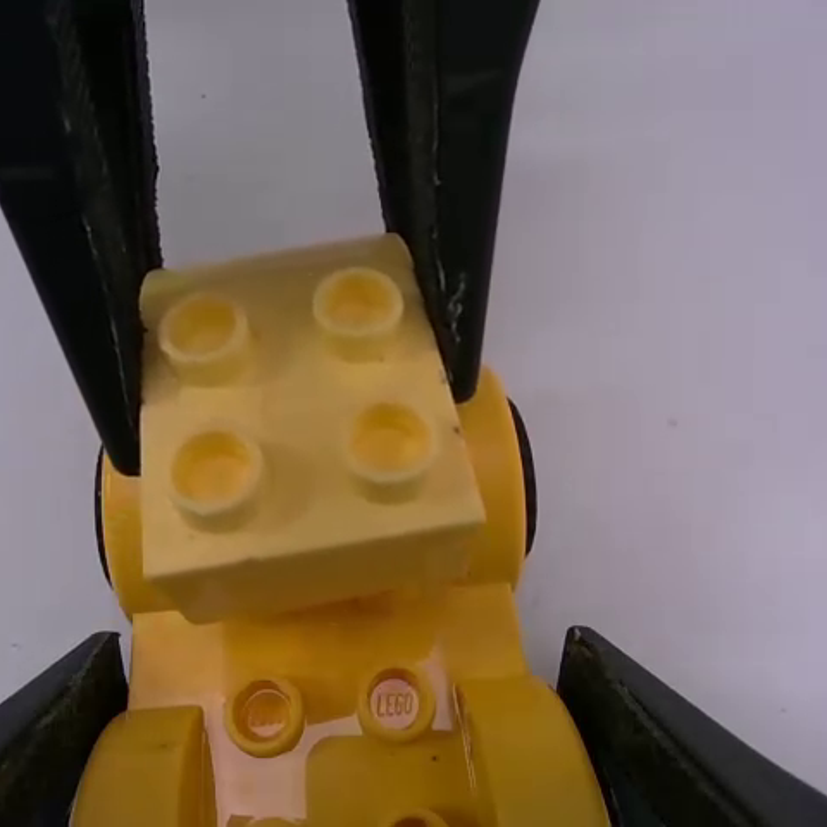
- the pale block vertical alignment error from the tool axis, hand camera: up 4.1 cm
- the pale block z-depth: 7.4 cm
- the pale block horizontal offset from tool tip: left 0.5 cm
